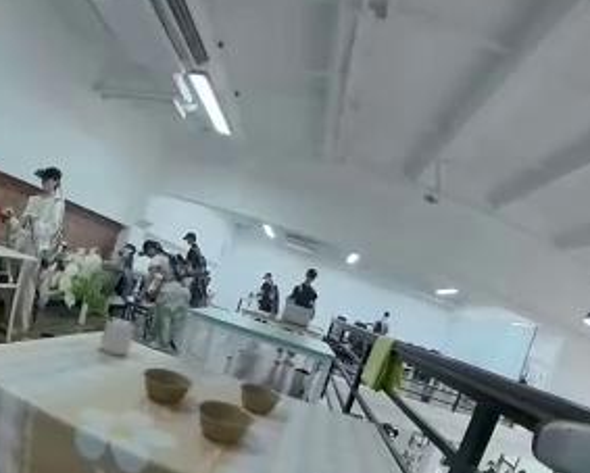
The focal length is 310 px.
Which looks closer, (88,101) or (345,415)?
(345,415)

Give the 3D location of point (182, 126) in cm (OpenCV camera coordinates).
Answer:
(-166.6, -171.0, 475.4)

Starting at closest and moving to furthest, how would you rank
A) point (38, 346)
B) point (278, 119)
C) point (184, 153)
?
point (38, 346), point (278, 119), point (184, 153)

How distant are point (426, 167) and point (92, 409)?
4.350m

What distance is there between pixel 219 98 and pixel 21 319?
2.937 m

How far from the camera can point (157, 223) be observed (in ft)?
16.486

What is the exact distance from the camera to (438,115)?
3.405 m

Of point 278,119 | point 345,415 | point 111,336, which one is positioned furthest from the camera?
point 278,119

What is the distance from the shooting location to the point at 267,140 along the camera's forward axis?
4.860 meters

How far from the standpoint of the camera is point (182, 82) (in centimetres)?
303.9

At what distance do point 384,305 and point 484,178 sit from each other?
2377 millimetres

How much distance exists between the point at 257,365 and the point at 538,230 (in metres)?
4.707

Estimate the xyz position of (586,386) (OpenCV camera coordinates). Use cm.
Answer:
(488.5, 212.7, 357.6)

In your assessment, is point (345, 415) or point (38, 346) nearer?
point (38, 346)

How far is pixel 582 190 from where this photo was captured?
3.122m

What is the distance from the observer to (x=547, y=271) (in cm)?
407.5

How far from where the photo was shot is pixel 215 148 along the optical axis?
4902mm

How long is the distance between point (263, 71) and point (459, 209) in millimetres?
3163

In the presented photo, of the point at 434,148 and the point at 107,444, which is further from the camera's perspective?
the point at 434,148

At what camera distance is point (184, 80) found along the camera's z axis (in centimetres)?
300.2

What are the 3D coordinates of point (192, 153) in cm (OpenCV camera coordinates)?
(-155.4, -132.4, 491.3)

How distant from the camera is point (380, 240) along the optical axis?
4493mm

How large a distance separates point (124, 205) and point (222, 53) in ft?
7.950
